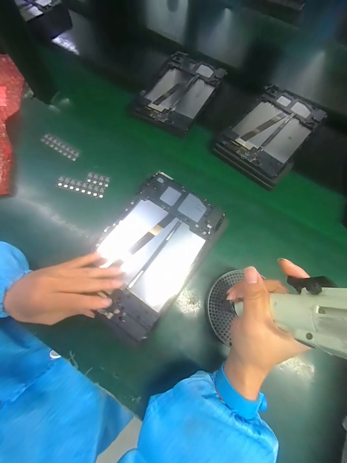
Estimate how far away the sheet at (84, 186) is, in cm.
34.8
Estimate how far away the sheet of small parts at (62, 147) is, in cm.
37.8
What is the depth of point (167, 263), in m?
0.279
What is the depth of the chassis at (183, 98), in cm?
44.3
